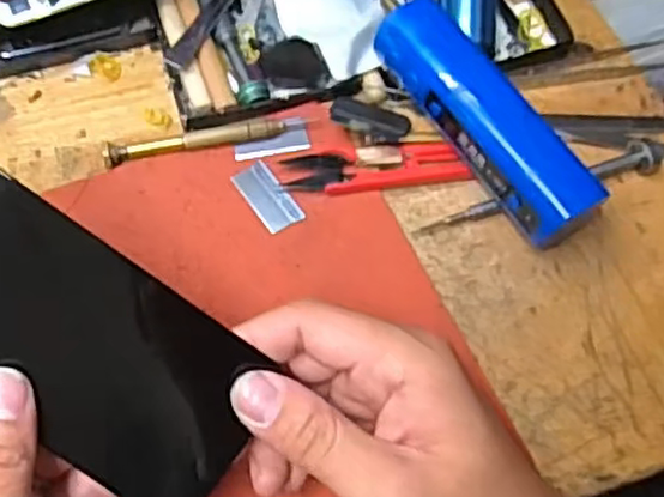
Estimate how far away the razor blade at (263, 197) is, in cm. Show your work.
Edges: (246, 166), (291, 226)
Actual span ≈ 3.7 cm
Span in the image = √((291 - 246)² + (226 - 166)²) = 75 px
Focal length ≈ 800 px
Depth = focal length × actual span / span in the image = 800 × 3.7 / 75 = 39.5 cm
